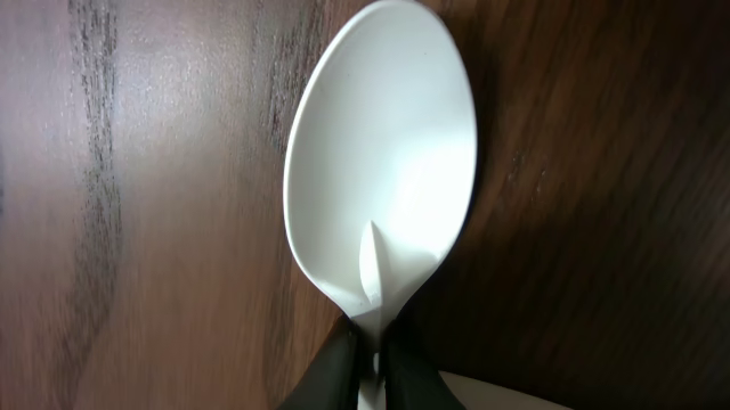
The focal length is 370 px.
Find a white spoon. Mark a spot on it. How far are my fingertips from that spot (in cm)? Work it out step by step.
Where the fingertips would meet: at (364, 336), depth ≈ 9.5 cm
White spoon: at (382, 171), depth ≈ 7.7 cm
Ahead = object depth - fingertip depth = 7.7 - 9.5 = -1.8 cm
Right of the fingertips ≈ 0.4 cm
Down from the fingertips ≈ -4.1 cm
Straight-line distance = √(ahead² + right² + down²) = √((-1.8)² + 0.4² + (-4.1)²) = 4.5 cm
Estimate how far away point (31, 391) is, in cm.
10.3
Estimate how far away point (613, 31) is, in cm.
7.2
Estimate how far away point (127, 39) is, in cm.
7.2
